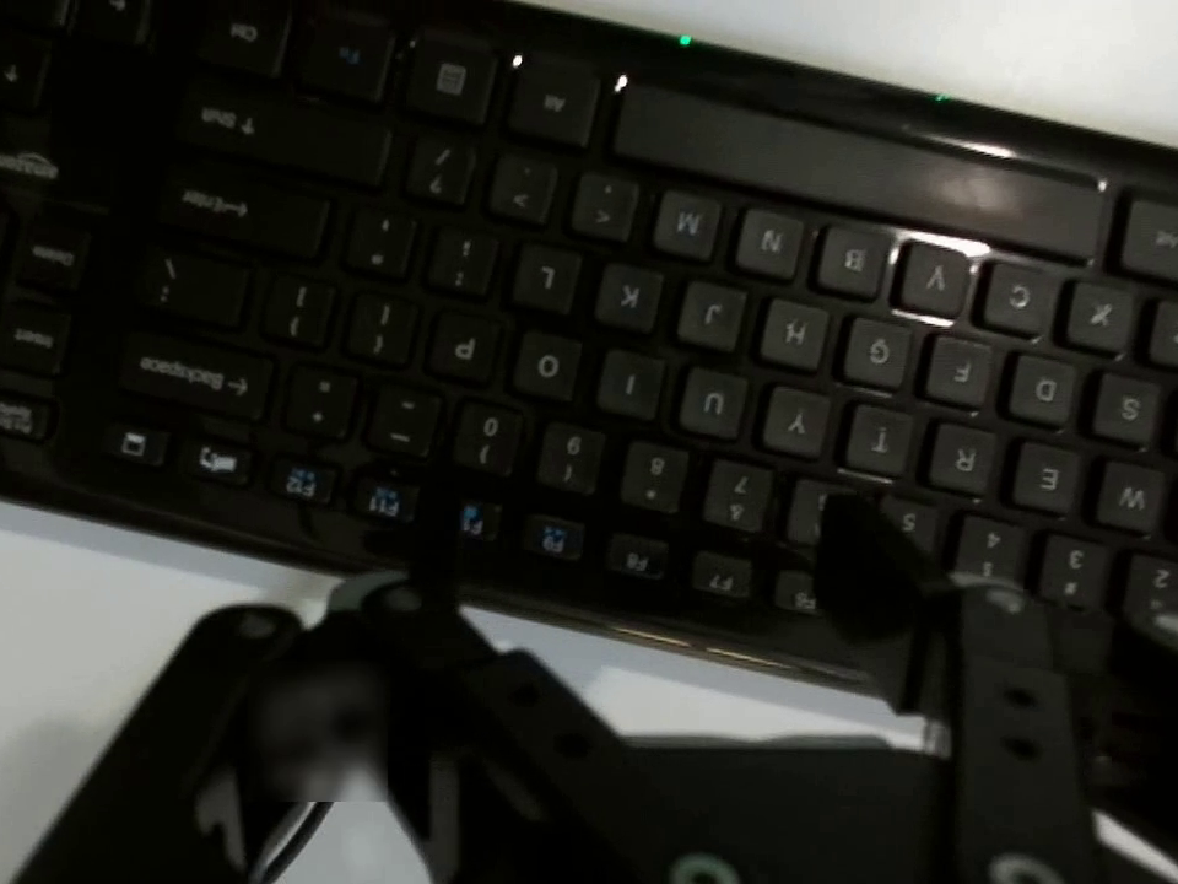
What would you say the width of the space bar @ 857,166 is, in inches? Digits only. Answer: 0.7
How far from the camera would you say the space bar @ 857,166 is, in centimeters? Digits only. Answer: 20.2
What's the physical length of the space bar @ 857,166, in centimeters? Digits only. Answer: 11.1
